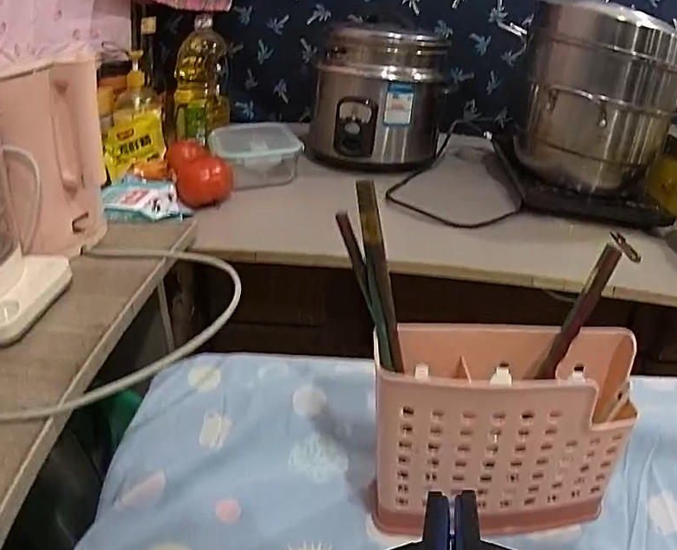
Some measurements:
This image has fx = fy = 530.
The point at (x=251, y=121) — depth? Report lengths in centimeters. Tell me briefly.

About 129.0 cm.

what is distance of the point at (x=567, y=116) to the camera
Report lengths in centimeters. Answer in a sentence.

I'd estimate 76.7 cm.

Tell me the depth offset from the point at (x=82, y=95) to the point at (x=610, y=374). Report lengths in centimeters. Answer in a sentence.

I'd say -16.0 cm.

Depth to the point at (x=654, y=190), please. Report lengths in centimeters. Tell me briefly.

Roughly 94.0 cm.

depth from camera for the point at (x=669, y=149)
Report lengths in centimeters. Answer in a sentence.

Its depth is about 90.0 cm.

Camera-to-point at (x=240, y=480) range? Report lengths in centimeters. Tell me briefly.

40.4 cm or so.

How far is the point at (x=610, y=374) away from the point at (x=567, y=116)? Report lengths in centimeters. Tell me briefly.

~55.0 cm

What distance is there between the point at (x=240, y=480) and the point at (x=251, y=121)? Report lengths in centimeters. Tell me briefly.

Looks like 105.1 cm.

